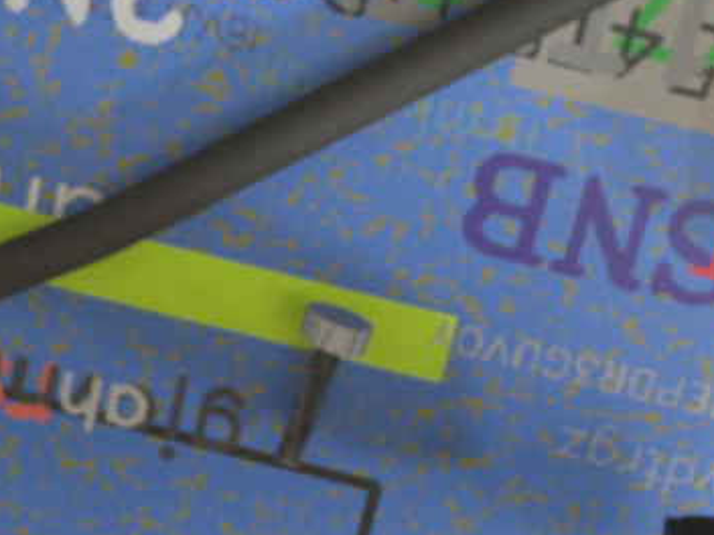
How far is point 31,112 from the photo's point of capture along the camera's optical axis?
115mm

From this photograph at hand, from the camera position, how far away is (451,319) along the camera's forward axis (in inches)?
4.66

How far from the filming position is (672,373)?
0.119 metres

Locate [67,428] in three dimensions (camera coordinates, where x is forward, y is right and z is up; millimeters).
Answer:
(123, -32, -18)

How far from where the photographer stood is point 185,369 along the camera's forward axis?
121mm

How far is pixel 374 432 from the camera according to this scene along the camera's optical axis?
0.399 feet

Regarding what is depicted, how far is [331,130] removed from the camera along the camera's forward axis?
10.9 cm

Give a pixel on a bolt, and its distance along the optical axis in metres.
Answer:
(331,343), 0.112 metres

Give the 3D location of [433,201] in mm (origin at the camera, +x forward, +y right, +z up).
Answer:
(116, 8, 7)

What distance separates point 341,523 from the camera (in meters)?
0.124

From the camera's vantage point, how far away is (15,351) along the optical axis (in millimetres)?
121

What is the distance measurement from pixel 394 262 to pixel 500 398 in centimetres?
1.9
